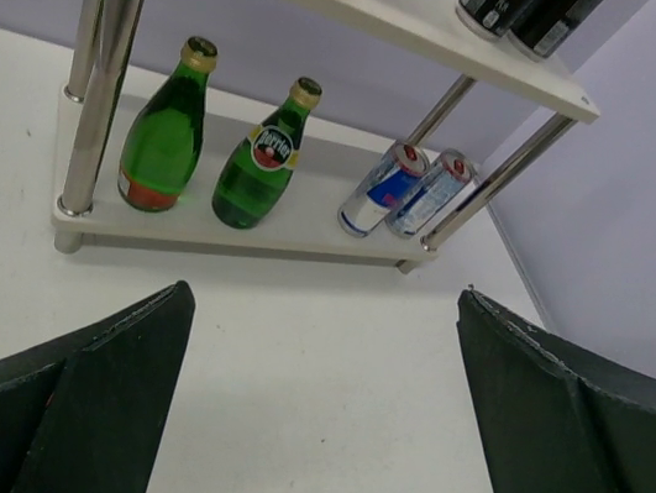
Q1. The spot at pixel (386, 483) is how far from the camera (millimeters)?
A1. 527 millimeters

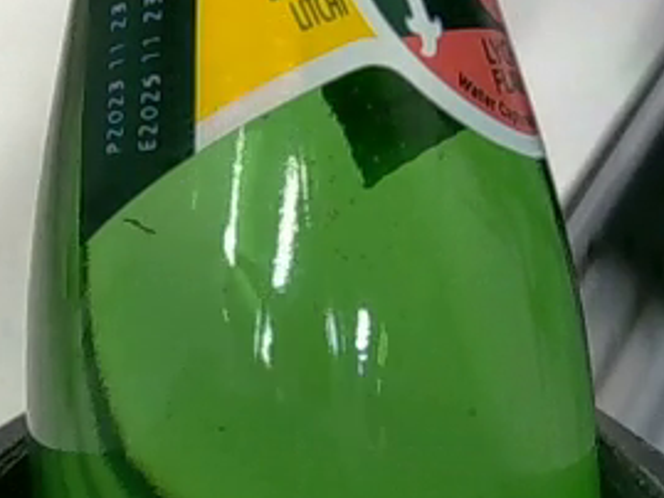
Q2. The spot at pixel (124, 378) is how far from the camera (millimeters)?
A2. 89 millimeters

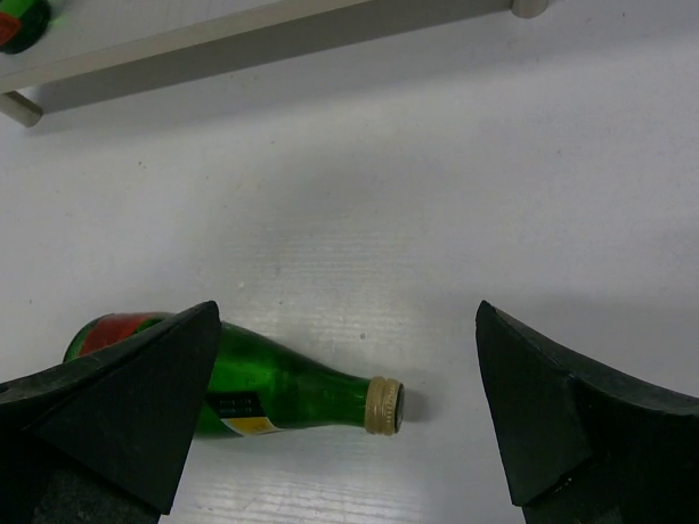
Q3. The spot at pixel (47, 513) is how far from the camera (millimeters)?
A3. 75 millimeters

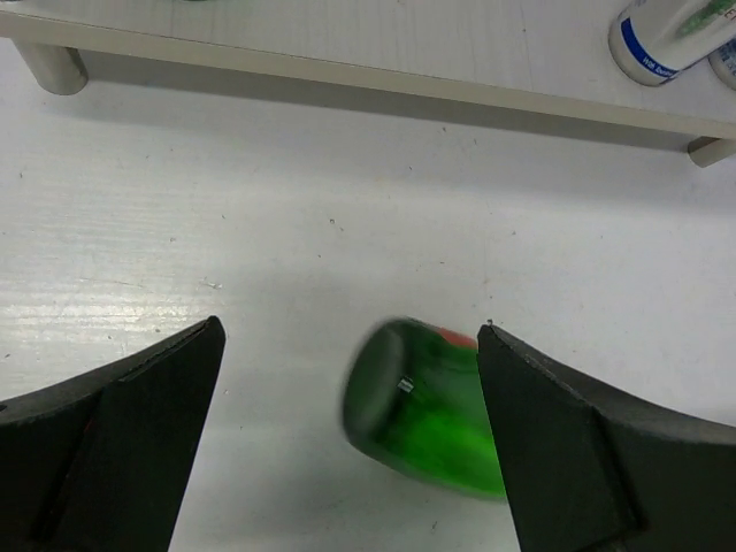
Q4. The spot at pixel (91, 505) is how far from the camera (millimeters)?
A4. 81 millimeters

